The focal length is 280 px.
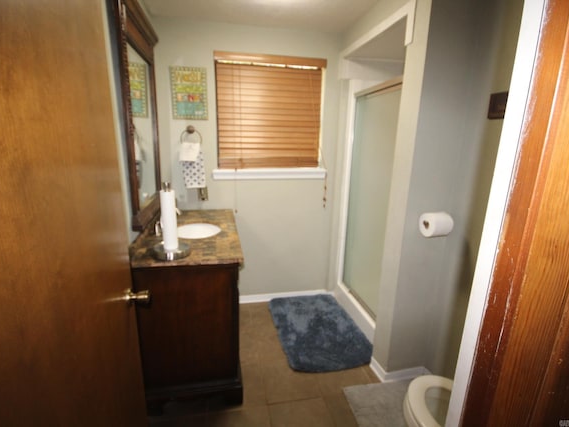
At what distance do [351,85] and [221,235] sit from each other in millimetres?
1613

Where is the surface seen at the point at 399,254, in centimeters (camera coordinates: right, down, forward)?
(64, 23, 160)

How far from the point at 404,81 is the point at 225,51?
4.33 feet

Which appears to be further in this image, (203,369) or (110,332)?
(203,369)

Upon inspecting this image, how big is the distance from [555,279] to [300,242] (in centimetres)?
220

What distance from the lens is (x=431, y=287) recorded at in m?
1.70

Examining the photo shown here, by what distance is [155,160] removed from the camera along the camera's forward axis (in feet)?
6.29

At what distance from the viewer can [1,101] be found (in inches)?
15.3

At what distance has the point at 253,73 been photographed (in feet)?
7.14

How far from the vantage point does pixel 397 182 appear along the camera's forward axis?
158 centimetres

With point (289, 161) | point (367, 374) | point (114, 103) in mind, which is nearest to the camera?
point (114, 103)

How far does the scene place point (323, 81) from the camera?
231 cm

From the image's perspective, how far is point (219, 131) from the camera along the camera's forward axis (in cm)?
222

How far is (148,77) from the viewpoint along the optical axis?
1798 mm

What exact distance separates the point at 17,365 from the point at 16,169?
0.30m

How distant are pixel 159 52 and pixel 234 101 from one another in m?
0.61

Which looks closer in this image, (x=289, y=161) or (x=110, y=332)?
(x=110, y=332)

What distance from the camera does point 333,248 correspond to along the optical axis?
2.67 m

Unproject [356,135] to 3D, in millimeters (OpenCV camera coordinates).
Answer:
(601, -657, 2372)

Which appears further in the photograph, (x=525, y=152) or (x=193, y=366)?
(x=193, y=366)

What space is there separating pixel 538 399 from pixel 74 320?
85cm

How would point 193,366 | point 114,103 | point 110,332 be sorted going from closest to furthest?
point 110,332
point 114,103
point 193,366

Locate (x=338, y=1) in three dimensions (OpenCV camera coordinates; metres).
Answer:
(0.33, -1.32, 1.74)
